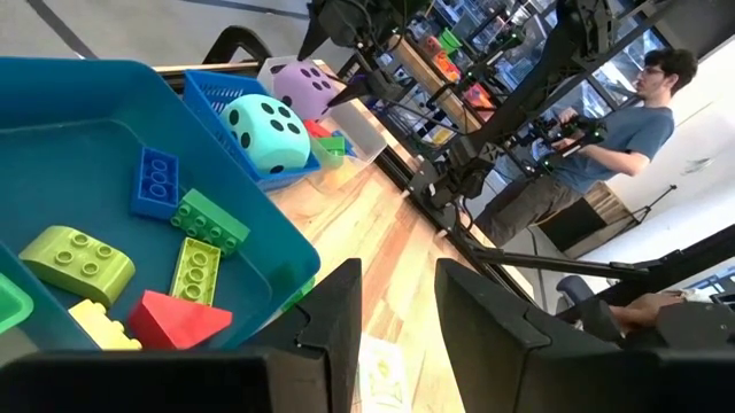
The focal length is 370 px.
The segment joining the blue basket seen at <213, 90> and the green brick seen at <204, 221> has a length of seven inches.
In terms of distance to the camera, between the green brick seen at <204, 221> and the blue basket seen at <213, 90> the larger belongs to the blue basket.
